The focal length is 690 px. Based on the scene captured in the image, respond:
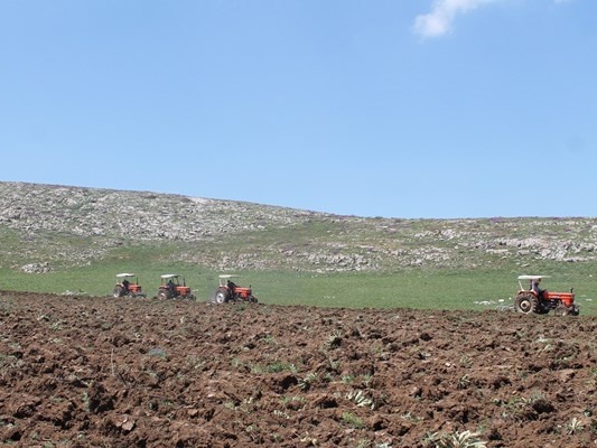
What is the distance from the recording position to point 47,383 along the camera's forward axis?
12725 millimetres

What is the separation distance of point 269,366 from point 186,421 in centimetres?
436

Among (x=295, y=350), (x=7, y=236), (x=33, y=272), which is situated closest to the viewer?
(x=295, y=350)

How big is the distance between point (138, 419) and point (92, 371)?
3725 mm

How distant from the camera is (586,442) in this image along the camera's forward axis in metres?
9.85

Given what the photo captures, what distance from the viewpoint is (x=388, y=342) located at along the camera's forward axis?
18045 mm

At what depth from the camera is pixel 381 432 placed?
1068 cm

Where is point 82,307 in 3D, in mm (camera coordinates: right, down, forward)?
(-9405, 3631, 29918)

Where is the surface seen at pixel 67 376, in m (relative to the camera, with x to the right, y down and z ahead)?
(-4.50, 2.98, 13.41)

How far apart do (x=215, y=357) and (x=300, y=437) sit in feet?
20.3

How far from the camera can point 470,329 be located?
21285 millimetres

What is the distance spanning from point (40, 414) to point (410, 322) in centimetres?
1489

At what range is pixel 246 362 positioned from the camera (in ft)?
52.6

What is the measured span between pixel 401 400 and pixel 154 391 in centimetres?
463

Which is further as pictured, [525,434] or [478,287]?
[478,287]

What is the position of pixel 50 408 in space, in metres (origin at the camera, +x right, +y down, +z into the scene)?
(-4.12, 3.07, 11.43)

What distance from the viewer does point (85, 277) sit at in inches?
2398

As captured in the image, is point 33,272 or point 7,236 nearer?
point 33,272

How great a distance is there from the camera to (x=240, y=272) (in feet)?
202

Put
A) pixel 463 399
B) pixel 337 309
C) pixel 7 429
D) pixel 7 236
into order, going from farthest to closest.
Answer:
pixel 7 236 > pixel 337 309 > pixel 463 399 > pixel 7 429

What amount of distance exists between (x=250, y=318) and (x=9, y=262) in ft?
168

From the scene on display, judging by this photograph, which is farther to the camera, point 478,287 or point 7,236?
point 7,236

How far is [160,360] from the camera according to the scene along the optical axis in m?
15.8
